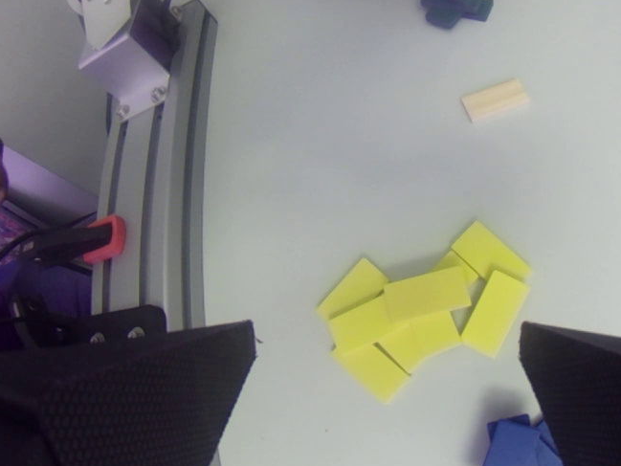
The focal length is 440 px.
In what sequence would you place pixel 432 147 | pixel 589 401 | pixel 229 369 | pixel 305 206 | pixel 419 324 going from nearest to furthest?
pixel 589 401 < pixel 229 369 < pixel 419 324 < pixel 432 147 < pixel 305 206

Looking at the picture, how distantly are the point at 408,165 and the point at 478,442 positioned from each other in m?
0.166

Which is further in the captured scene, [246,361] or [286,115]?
[286,115]

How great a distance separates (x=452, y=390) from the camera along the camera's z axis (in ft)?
0.693

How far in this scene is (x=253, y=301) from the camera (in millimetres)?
276

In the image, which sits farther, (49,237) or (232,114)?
(232,114)

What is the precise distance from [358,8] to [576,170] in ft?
0.705

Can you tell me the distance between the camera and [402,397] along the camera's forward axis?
22.1cm

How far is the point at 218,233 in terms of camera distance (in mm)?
303

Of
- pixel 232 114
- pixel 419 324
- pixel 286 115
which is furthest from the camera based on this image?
pixel 232 114

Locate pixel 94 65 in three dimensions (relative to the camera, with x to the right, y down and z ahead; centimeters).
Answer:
(-17.4, -12.5, 29.4)

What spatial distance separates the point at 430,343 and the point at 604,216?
0.120 metres

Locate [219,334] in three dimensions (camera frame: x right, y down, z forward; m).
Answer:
(-0.021, 0.023, 0.096)

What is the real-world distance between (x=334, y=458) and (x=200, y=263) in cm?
15.5

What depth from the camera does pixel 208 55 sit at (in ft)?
1.184

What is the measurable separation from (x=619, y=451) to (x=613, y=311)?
16.4 centimetres

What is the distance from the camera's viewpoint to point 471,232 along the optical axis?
22.6 cm

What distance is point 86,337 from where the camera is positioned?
0.893 ft

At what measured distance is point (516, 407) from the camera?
194mm

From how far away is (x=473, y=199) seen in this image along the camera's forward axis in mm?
237

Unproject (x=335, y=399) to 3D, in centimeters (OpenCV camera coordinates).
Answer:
(1.1, 9.4, 23.6)

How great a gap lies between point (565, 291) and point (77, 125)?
1.301 meters

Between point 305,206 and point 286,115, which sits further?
point 286,115
